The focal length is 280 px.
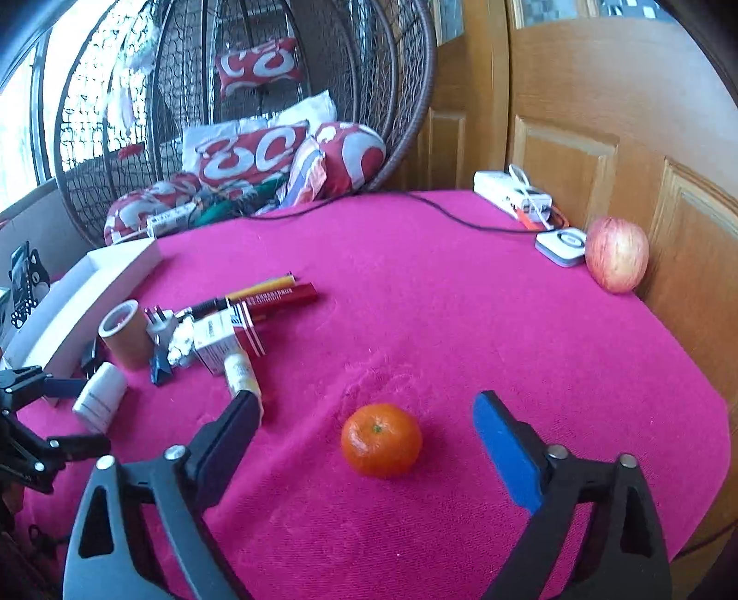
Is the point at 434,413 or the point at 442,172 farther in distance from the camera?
the point at 442,172

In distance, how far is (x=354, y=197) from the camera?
46.5 centimetres

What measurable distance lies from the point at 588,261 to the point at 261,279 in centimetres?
36.4

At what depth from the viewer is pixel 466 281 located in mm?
262

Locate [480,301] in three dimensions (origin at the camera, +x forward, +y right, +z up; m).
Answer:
(0.238, 0.101, 0.009)

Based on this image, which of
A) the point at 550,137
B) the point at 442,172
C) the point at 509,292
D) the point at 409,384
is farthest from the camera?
the point at 442,172

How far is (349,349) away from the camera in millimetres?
211

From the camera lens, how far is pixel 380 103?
0.622 m

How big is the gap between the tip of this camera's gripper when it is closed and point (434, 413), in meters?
0.059

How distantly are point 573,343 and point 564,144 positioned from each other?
0.321 m

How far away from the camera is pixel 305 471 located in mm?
140

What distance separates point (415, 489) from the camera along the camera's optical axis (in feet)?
0.422

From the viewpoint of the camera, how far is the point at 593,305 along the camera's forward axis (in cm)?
21.4

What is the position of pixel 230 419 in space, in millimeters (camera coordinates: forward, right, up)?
(84, -46, -37)

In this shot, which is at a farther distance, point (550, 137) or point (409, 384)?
point (550, 137)

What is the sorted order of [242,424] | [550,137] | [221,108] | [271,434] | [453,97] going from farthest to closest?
[221,108] → [453,97] → [550,137] → [271,434] → [242,424]

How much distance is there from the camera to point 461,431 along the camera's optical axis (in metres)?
0.152

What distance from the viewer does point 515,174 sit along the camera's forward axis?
14.70 inches

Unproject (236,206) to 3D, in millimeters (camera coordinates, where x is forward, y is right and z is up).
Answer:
(571, -296, 242)

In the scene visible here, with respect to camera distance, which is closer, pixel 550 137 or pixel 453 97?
pixel 550 137

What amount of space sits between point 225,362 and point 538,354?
23.1cm

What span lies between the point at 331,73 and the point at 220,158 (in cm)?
47.8

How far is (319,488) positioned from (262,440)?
0.159 feet

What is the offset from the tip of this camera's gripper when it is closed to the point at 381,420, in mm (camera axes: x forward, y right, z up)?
(2, 7, -16)

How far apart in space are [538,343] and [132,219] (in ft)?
2.455

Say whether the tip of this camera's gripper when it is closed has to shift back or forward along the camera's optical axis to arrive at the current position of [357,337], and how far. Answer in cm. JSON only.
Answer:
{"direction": "forward", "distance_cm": 9.0}

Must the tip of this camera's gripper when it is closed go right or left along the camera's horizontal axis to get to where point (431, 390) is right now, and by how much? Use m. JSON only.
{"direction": "right", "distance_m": 0.041}
